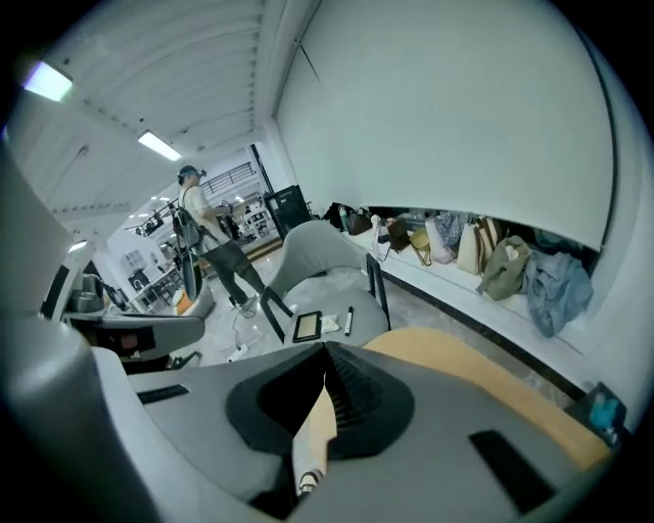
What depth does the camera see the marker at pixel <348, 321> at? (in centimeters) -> 59.0 centimeters
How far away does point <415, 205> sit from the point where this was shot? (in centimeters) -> 97.3 centimeters
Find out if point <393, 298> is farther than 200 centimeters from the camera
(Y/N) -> N
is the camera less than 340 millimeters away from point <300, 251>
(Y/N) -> N
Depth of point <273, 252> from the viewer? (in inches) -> 137.1 inches
